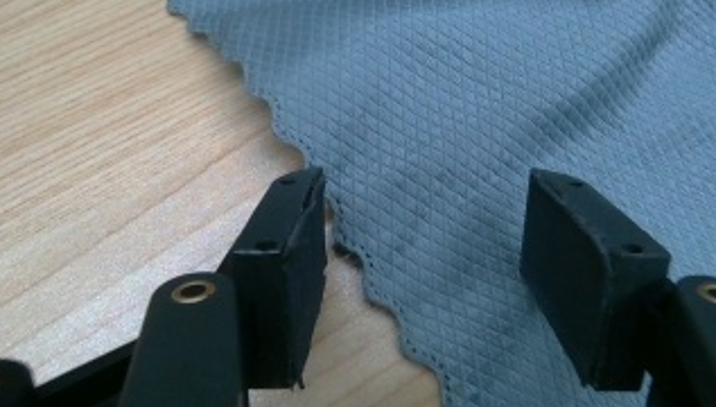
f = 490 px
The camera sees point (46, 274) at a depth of 11.1 centimeters.
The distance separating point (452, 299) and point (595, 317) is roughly 2.7 centimeters.
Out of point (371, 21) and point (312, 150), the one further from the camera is point (371, 21).
